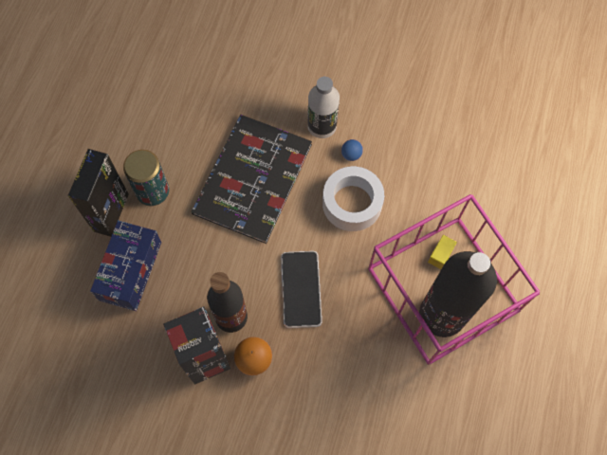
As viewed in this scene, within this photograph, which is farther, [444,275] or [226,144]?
[226,144]

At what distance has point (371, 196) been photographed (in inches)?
58.91

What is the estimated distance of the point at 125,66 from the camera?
1.607 m

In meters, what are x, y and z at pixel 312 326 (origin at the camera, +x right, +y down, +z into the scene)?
(0.016, 0.181, 1.410)

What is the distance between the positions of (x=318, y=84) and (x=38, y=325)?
2.220ft

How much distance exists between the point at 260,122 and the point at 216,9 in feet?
0.987

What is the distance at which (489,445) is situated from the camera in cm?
134.5

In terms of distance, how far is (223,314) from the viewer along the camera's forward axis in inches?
50.49

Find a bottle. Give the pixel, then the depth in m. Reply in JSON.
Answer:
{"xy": [458, 293], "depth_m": 1.186}

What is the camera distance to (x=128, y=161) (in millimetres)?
1397

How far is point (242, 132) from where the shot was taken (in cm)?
153.9

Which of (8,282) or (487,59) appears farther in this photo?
(487,59)

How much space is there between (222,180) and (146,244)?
0.203 m

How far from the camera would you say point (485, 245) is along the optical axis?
58.08 inches

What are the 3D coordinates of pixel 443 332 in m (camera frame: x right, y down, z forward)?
(0.250, 0.187, 1.377)

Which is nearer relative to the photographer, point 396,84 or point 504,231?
point 504,231

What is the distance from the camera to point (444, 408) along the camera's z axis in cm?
136.7

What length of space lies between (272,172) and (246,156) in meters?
0.063
